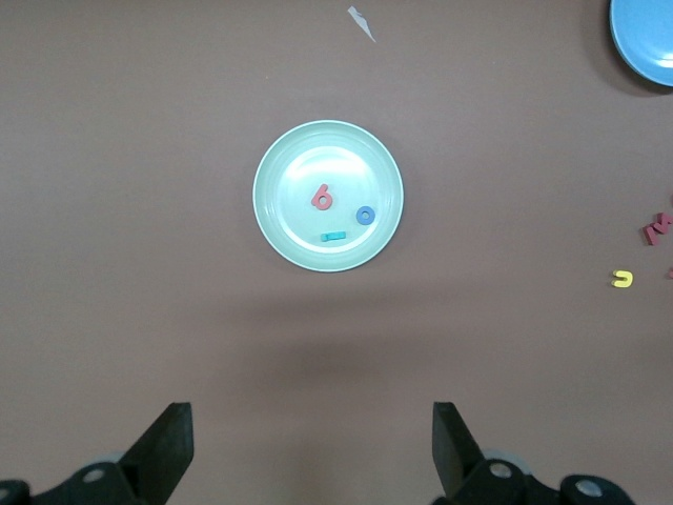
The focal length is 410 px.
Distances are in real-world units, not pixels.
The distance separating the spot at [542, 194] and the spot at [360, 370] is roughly 0.356 m.
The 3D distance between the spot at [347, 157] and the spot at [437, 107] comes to 0.138 m.
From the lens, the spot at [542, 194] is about 0.558 m away.
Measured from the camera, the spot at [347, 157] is 0.546 m away.
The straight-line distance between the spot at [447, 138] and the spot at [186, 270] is 0.404 m.
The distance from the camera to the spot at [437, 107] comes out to 0.544 m.
